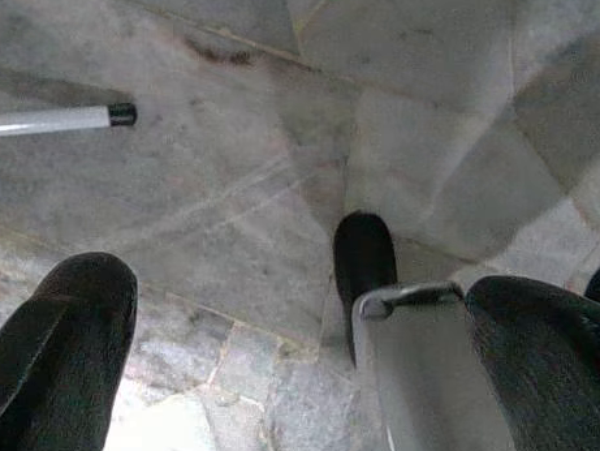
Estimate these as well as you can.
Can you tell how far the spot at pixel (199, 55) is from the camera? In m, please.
I'd say 0.601 meters.

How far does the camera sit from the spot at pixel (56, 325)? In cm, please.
The depth is 6.8 centimeters.

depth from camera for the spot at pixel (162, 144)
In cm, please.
Close to 61.0 centimeters.

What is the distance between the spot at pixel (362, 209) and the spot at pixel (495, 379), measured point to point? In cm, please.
I'd say 51.6 centimeters.

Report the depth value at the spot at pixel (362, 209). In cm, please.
Somewhere near 60.8 centimeters.

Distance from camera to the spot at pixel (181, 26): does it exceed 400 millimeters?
yes

